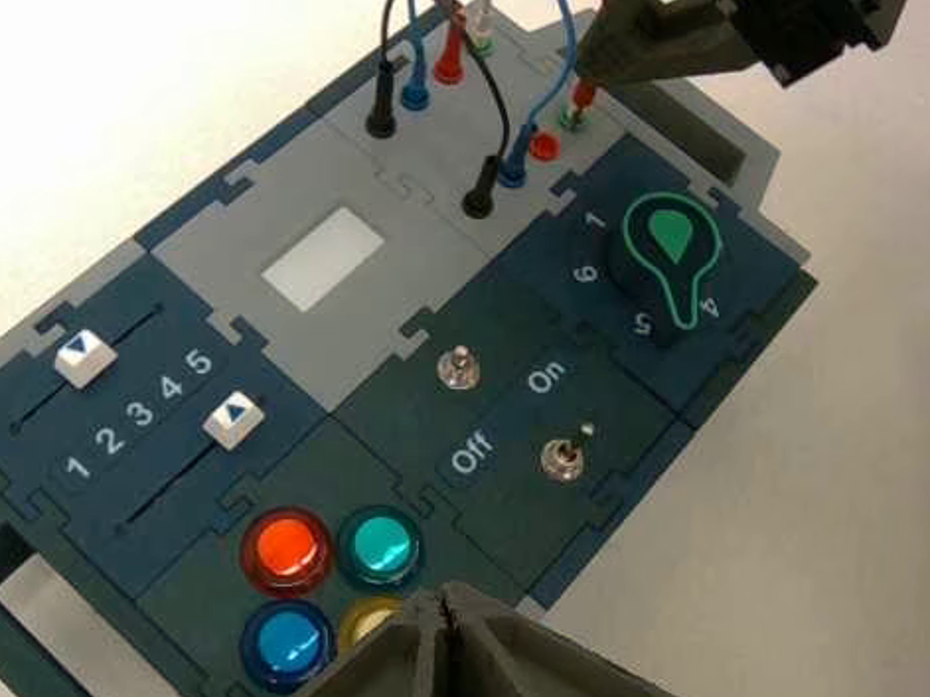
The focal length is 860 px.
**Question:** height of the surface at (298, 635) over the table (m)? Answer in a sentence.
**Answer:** It's 0.095 meters up.

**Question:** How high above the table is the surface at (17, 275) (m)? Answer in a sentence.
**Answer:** Its height is 0.000 meters.

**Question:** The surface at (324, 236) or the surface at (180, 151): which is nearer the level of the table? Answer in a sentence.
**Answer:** The surface at (180, 151) is lower.

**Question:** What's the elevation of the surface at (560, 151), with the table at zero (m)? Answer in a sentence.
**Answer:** It's 0.086 meters up.

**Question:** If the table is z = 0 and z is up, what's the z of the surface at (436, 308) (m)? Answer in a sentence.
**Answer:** Its height is 0.087 meters.

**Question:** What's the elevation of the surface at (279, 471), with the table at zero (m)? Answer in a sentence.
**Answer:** It's 0.087 meters up.

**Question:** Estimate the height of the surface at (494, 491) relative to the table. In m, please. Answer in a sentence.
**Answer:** It's 0.087 meters up.

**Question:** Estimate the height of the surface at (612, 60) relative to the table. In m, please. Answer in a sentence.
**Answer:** Its height is 0.156 meters.

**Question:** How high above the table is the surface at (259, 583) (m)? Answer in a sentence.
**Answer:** Its height is 0.091 meters.

